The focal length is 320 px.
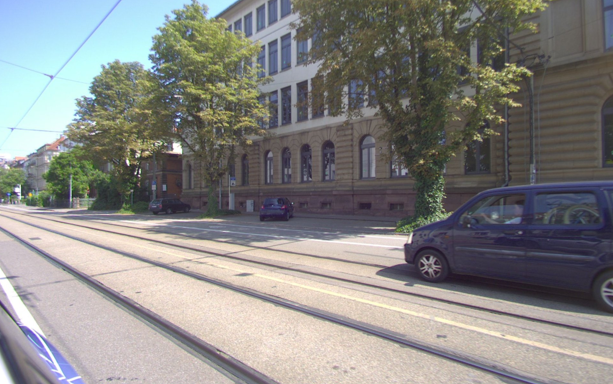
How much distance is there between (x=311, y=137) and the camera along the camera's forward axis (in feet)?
81.0

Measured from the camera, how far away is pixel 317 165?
2427 cm

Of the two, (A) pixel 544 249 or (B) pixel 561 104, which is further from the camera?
(B) pixel 561 104

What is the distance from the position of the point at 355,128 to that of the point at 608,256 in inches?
737

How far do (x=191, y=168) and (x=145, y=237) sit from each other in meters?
28.7

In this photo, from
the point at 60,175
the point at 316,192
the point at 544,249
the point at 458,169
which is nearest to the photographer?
the point at 544,249

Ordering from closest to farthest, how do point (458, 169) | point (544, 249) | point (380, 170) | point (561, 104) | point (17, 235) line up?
point (544, 249) → point (17, 235) → point (561, 104) → point (458, 169) → point (380, 170)

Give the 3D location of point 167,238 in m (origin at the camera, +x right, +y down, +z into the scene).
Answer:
(-4.79, 1.55, 11.01)

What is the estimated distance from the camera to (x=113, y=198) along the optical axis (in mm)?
41374

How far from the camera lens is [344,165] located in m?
22.3

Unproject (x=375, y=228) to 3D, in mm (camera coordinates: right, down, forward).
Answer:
(2999, 1536, 13979)

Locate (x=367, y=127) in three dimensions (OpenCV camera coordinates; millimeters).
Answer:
(4039, -4153, 21327)

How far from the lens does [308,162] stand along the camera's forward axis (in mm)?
25328

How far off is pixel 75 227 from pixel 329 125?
16.5 meters

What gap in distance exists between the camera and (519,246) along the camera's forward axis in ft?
15.3

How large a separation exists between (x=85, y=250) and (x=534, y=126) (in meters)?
17.8

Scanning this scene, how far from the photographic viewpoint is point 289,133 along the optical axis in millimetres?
26284

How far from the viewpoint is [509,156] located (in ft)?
51.6

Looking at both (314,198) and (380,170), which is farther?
(314,198)

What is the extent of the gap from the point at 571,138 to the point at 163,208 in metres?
29.1

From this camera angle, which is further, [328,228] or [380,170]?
[380,170]

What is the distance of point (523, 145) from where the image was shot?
50.4ft

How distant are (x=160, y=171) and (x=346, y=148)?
31.2 meters
